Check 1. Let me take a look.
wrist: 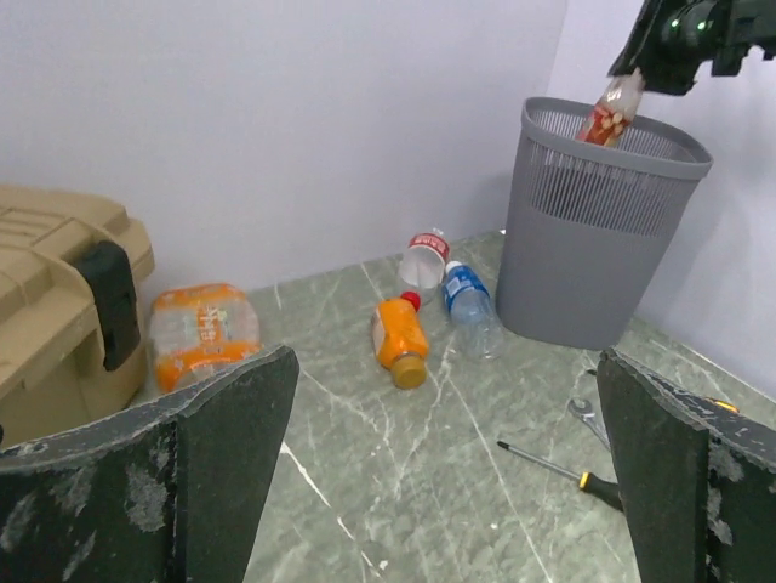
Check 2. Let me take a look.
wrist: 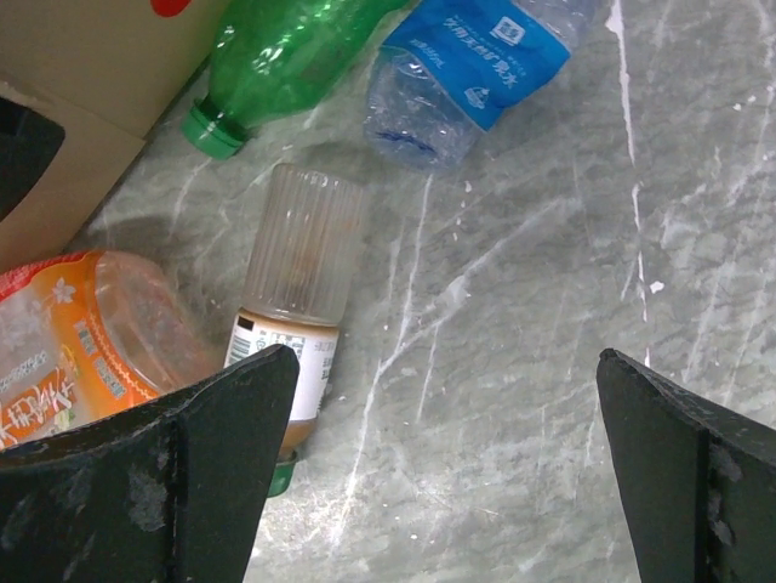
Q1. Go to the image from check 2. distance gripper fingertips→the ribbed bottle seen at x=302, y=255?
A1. Distance is 145 millimeters.

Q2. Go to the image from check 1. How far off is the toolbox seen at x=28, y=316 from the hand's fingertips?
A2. The fingertips are 375 millimeters from the toolbox seen at x=28, y=316.

